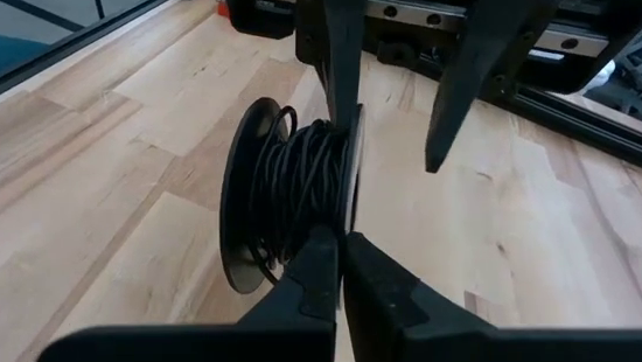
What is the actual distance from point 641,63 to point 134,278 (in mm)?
3593

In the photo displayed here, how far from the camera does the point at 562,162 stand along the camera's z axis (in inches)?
18.32

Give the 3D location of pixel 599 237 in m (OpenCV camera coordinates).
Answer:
(0.273, 0.056, 0.380)

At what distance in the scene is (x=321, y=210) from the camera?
0.393 feet

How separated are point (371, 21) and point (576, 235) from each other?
317 millimetres

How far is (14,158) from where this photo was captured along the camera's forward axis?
22.8cm

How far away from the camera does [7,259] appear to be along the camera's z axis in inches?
7.34

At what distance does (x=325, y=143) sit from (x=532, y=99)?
49.9cm

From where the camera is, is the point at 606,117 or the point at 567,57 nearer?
the point at 567,57

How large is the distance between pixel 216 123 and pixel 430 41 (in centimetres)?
19.3

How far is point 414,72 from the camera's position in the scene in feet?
1.669

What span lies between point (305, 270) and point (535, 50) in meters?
0.174

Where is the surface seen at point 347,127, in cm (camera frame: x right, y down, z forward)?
(0.9, -1.8, 12.8)

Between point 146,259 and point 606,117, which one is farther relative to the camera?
point 606,117

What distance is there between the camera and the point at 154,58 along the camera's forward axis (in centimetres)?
34.6

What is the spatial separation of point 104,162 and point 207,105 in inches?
4.10

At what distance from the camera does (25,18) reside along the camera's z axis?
150.0 centimetres

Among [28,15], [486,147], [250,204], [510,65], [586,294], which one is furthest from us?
[28,15]

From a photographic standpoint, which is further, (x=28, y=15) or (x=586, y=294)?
(x=28, y=15)

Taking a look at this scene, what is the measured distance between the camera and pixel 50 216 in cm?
21.0

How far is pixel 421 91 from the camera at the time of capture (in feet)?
1.563

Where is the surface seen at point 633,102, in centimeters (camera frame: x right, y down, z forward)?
(239.1, -60.5, 298.4)

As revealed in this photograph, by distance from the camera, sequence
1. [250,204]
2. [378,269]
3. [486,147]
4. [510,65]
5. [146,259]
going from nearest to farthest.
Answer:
[378,269] < [250,204] < [510,65] < [146,259] < [486,147]
